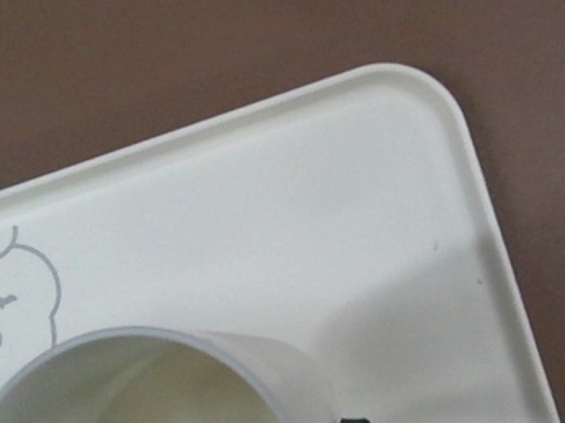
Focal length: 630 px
[request] Please compute the straight-line distance between the spot at x=175, y=182 and the tray at x=386, y=219. Roughly is fine. Write numbers in words.
[reply] Four inches.
[request] Would you say the tray at x=386, y=219 lies more than 8 inches from where the camera is?
[reply] Yes.
[request] Please report the distance between the lens and the spot at x=175, y=182. Roughly is fine. Write numbers in words.
[reply] Eleven inches.
